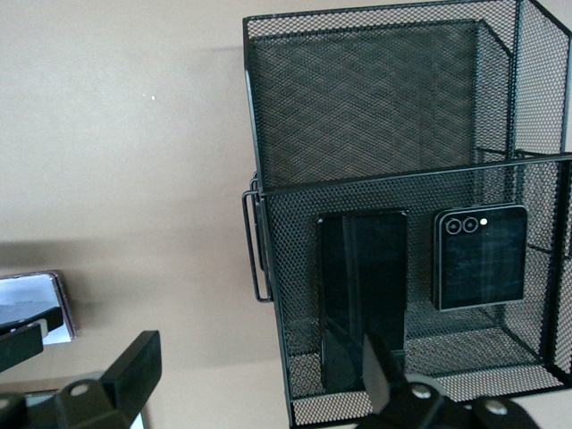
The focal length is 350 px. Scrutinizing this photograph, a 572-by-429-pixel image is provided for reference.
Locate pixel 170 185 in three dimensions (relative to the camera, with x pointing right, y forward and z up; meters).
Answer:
(-0.130, 0.379, 0.033)

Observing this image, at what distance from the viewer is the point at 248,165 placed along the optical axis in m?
0.380

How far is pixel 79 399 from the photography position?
10.1cm

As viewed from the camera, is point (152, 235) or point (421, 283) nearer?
point (421, 283)

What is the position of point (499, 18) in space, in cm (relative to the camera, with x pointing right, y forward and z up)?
(19.9, 32.4, 18.7)

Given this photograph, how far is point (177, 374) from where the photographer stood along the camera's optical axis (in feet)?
1.409

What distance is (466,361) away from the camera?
0.327 meters

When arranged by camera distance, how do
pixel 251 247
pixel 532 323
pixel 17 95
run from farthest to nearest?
1. pixel 17 95
2. pixel 532 323
3. pixel 251 247

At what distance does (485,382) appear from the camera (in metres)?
0.300

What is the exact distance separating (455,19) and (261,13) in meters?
0.200

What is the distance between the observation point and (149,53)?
349 mm

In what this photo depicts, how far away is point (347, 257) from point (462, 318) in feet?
0.640

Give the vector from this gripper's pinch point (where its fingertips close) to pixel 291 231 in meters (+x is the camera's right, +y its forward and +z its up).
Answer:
(0.014, 0.105, 0.048)

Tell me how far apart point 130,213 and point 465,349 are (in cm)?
38.1

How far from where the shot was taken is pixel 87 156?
367mm

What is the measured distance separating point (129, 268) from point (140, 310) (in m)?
0.054

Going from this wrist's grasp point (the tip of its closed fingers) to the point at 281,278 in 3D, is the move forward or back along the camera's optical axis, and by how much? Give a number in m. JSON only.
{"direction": "forward", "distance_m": 0.115}

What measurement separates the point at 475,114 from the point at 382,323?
0.260 metres

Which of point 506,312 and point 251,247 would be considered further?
point 506,312

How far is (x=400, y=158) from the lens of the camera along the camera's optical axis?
0.389 metres

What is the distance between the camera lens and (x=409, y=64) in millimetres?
368

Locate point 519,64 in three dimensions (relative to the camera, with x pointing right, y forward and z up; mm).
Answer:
(208, 308, 136)

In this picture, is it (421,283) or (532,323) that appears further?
(532,323)

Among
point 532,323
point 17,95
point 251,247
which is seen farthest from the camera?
point 17,95

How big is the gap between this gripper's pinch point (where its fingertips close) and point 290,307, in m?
0.123

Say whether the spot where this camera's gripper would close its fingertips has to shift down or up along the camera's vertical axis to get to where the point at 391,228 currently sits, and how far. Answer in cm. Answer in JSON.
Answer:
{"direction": "up", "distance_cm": 5.0}

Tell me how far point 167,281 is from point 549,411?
1.823 feet
